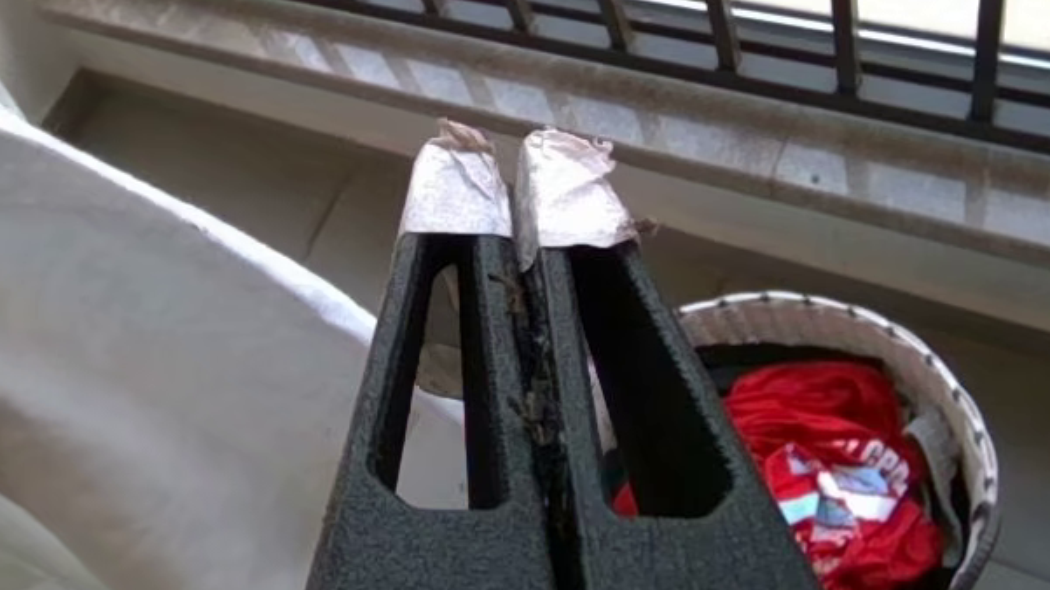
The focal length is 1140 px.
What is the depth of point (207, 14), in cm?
160.3
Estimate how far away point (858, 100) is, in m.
1.130
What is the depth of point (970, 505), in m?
0.924
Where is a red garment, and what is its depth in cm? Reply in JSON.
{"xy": [813, 411], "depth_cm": 100.0}
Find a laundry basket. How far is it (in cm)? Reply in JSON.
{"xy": [790, 320], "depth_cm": 106.5}
